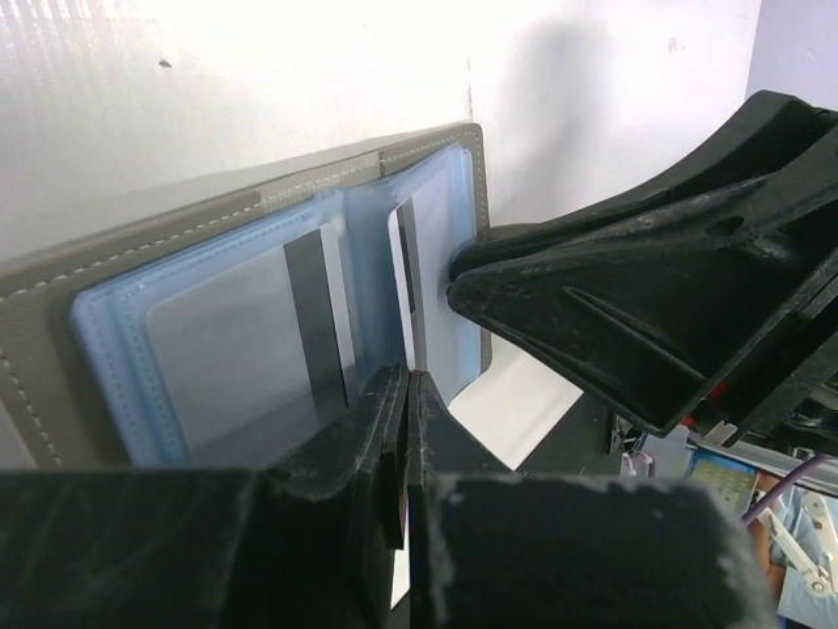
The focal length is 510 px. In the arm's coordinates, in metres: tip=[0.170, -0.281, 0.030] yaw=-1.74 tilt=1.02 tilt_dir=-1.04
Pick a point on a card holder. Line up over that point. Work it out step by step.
Card holder: pixel (237, 343)
Spot straight below the gripper: (371, 362)
Gap right in the image ≈ -0.045 m
Gap up in the image ≈ 0.019 m
Image right, in the arm's axes = (cos(yaw), sin(yaw)) = (cos(-1.74), sin(-1.74)) = (-0.168, -0.986)
Image up, in the arm's axes = (-sin(yaw), cos(yaw)) = (0.986, -0.168)
Move = gap right · image right + gap up · image up = -0.045 · (-0.168, -0.986) + 0.019 · (0.986, -0.168) = (0.026, 0.041) m
Goal = tip + move = (0.170, -0.281) + (0.026, 0.041) = (0.196, -0.240) m
Distance to move = √(0.026² + 0.041²) = 0.049 m
Already lined up (within 0.02 m)? 0.049 ≥ 0.02, so no
